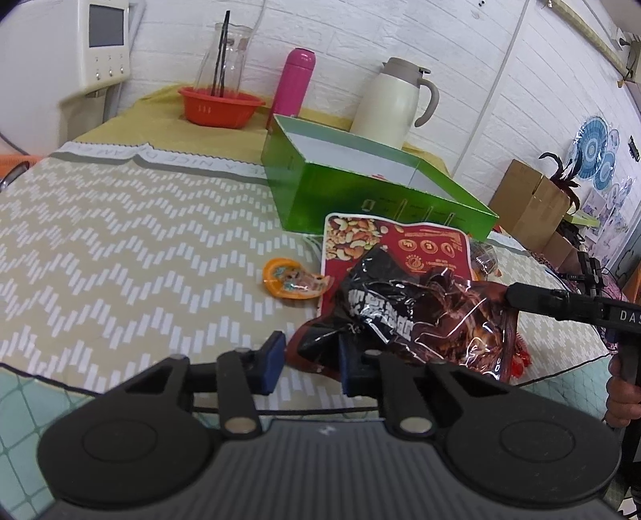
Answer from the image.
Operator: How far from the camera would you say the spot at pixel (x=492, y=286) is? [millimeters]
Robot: 191
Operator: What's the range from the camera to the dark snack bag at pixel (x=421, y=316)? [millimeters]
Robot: 166
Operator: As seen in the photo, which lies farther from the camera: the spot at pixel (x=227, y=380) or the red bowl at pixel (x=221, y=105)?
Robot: red bowl at pixel (x=221, y=105)
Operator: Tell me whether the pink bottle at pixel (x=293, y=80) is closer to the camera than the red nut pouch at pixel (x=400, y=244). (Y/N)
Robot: N
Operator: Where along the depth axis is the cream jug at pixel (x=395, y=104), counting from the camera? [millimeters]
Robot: 579
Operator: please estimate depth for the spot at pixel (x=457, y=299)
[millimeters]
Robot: 177
